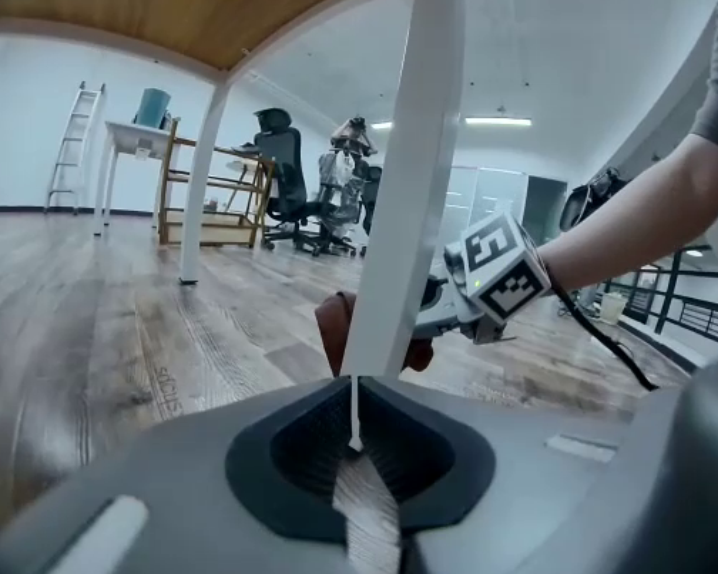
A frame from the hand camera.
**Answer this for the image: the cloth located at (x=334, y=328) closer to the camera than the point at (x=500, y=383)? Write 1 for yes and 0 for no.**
1

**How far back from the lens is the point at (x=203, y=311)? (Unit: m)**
0.47 meters

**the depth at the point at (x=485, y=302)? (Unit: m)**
0.18 meters

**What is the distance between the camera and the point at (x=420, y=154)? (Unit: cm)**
16 centimeters

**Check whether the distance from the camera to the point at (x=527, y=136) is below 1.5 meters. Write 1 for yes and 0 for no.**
0

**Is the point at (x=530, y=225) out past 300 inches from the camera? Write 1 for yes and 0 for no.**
0

